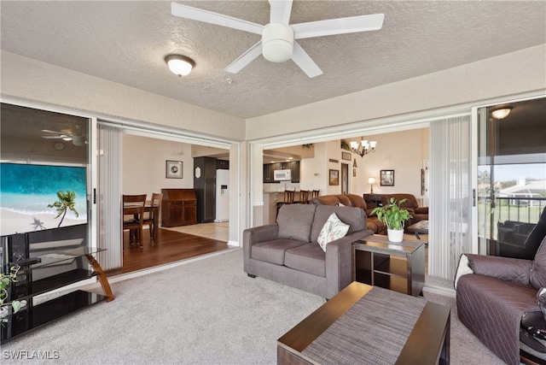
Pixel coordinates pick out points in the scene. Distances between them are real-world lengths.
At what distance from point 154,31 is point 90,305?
2.62 meters

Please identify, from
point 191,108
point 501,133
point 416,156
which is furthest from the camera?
point 416,156

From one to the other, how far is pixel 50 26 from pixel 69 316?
2533mm

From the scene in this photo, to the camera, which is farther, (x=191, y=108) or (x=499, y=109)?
(x=191, y=108)

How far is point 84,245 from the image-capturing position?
2.97 metres

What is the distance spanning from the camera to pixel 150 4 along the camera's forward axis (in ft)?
5.91

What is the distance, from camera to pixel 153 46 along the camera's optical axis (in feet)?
7.70

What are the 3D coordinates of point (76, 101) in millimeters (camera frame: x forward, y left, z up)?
(2816, 2279, 939)

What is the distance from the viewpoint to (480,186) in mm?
2682

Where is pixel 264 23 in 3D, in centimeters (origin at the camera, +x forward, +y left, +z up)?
(203, 7, 133)

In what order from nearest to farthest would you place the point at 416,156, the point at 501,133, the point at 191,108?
1. the point at 501,133
2. the point at 191,108
3. the point at 416,156

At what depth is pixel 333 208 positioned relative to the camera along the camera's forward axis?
10.5ft

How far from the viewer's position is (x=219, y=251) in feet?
14.5

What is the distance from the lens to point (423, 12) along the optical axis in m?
1.87

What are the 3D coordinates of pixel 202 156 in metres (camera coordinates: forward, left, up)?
(7.66, 2.22, 0.83)

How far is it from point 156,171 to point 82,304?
5361 mm

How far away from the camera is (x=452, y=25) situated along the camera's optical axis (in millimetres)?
2014

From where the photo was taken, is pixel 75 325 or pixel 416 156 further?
pixel 416 156

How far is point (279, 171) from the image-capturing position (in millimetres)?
8664

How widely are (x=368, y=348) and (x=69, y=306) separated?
267cm

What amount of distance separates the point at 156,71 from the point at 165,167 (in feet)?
16.5

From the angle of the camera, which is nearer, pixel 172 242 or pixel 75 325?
pixel 75 325

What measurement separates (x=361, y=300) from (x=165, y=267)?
2915 mm
